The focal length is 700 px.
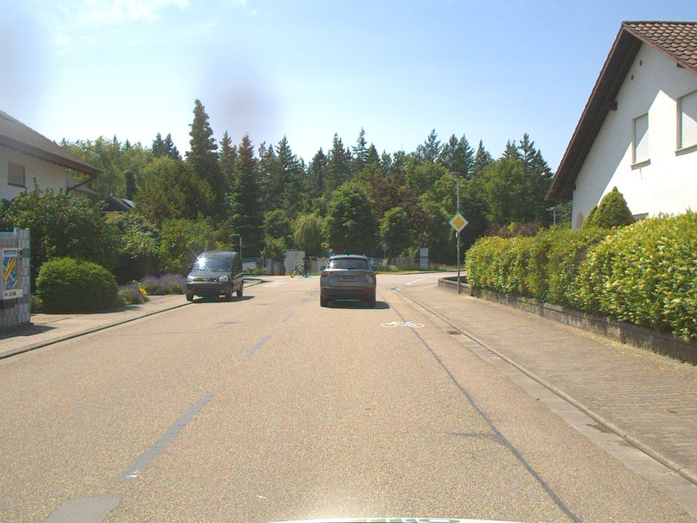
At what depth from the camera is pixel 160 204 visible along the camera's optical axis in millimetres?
44950

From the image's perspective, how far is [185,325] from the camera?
16666 millimetres

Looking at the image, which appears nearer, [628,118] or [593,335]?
[593,335]

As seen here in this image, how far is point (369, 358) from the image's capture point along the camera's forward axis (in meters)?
10.8

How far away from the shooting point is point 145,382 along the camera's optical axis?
881cm

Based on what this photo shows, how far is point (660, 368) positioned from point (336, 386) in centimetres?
445

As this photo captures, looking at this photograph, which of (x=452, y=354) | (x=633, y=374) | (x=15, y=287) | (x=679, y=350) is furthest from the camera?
(x=15, y=287)

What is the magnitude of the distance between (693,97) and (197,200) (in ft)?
112

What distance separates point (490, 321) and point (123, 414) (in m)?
11.1

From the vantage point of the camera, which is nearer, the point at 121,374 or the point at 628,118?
the point at 121,374

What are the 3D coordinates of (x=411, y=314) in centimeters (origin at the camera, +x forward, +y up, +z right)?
(1940, -138, 174)

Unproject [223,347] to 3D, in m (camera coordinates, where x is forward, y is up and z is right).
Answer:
(12.10, -1.40, -2.13)

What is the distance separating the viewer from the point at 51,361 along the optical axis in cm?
1117

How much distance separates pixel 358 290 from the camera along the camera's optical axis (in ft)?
70.1

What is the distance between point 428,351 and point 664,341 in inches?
144

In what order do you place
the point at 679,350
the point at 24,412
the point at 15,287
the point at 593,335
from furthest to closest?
the point at 15,287
the point at 593,335
the point at 679,350
the point at 24,412

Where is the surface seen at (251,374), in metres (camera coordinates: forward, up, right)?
(9.28, -1.41, -1.27)

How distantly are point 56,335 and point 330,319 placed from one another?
247 inches

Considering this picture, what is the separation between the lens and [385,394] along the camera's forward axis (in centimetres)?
804

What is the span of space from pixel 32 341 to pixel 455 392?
906 centimetres

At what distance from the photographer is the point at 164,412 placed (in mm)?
7044

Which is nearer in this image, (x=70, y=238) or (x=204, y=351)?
(x=204, y=351)

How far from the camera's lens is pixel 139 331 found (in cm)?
1549
